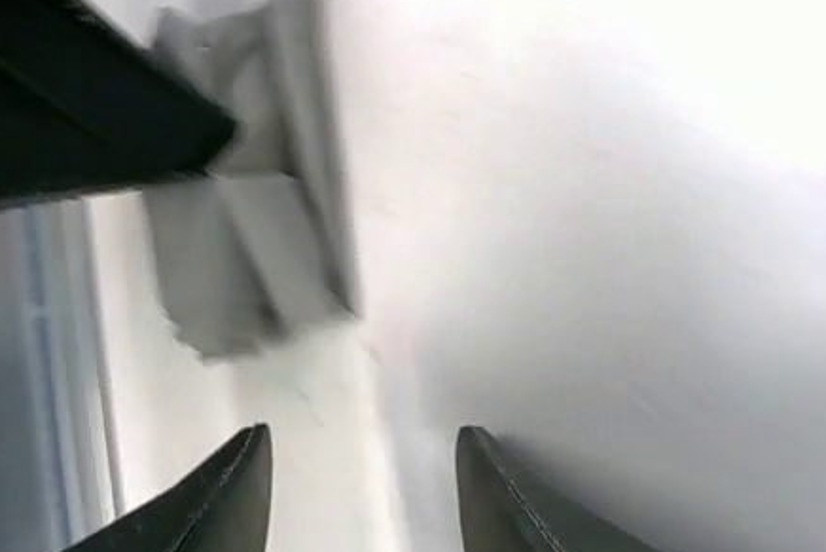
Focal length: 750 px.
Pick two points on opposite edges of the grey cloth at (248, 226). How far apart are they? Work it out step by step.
Actual span ≈ 9.2 cm
Opposite edges: (224, 17), (262, 343)
Span in the image = sqrt((262 - 224)^2 + (343 - 17)^2) = 328 px
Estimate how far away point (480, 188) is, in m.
0.148
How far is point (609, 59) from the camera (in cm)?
12.4
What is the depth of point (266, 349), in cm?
21.6
